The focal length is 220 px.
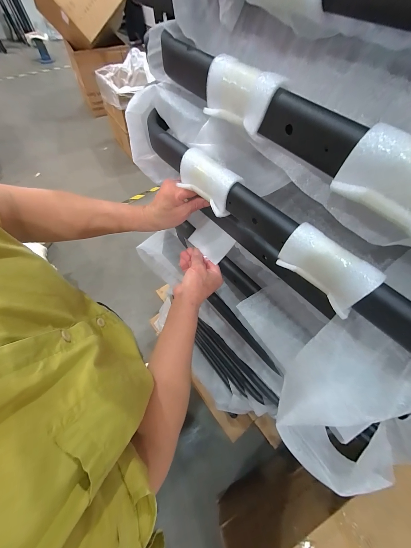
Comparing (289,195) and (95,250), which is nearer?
(289,195)

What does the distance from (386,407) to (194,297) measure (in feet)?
0.817

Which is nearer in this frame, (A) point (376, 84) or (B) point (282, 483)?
(A) point (376, 84)

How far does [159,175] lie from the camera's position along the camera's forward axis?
38.6 centimetres

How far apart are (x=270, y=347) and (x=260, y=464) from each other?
107.4 cm

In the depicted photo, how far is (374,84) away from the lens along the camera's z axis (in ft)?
0.576

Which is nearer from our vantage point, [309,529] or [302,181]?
[302,181]

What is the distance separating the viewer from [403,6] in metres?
0.132

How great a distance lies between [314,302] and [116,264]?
1.446 metres

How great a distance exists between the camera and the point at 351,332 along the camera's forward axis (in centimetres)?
23.7

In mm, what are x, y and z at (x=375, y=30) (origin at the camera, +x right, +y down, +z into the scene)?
(131, -188, 167)

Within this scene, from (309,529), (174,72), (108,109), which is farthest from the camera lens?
(108,109)

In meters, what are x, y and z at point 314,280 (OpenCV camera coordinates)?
(0.109, 0.006, 0.216)

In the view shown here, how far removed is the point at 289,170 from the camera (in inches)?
8.65

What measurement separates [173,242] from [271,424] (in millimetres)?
947

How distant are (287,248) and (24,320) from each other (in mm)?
255

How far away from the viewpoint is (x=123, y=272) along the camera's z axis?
4.957ft

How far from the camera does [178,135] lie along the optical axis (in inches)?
11.71

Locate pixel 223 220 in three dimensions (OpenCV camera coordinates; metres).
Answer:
(0.029, -0.086, 0.344)

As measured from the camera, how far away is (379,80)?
17.3 cm

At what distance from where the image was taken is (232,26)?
23.3cm

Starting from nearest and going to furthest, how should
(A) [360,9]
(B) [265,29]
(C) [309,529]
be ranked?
(A) [360,9] < (B) [265,29] < (C) [309,529]

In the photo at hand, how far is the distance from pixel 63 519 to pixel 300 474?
2.795 feet
